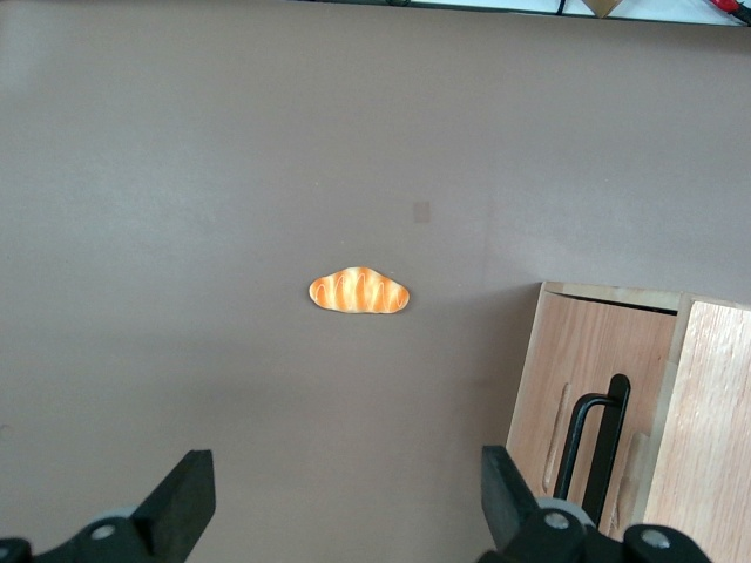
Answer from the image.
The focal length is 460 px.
Measured from the camera, the slim black handle at (607, 448) is 15.0 inches away.
To bring the jaws onto the slim black handle at (607, 448) vertically in the wrist view, the gripper should travel 4.6 inches down.
The off-center distance of the slim black handle at (607, 448) from the gripper centerline is 8.1 inches right.
